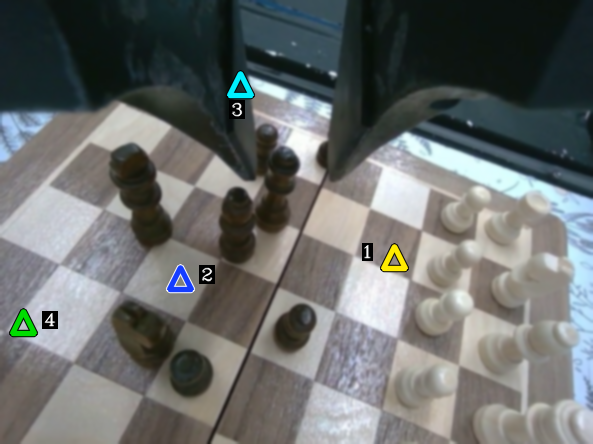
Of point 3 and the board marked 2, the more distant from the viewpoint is the board marked 2.
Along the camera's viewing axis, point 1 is 18.6 centimeters out.
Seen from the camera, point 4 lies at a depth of 14.1 centimeters.
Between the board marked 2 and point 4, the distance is 6.1 centimeters.
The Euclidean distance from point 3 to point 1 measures 11.9 centimeters.
